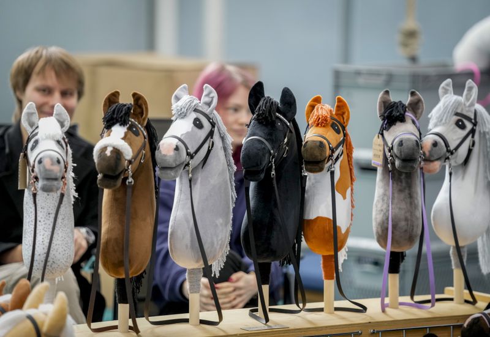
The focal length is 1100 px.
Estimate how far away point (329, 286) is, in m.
2.77
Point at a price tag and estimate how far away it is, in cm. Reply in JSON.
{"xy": [377, 151], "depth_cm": 274.8}
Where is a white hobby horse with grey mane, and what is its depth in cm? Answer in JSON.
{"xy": [206, 180], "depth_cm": 257.2}
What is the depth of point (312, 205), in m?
2.70
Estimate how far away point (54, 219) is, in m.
2.48
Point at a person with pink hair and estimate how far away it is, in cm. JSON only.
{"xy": [236, 259], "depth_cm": 338.2}
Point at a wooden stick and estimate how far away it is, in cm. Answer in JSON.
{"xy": [393, 290], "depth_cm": 284.2}
